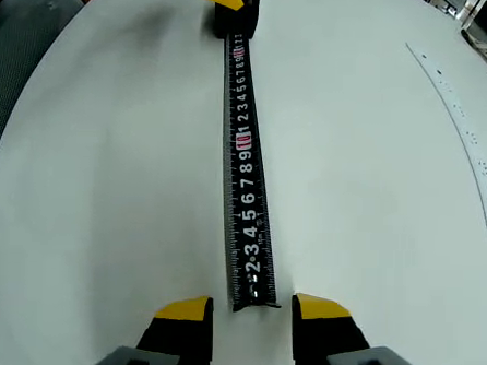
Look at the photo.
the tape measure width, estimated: 2.4 centimeters
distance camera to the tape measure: 12.6 centimeters
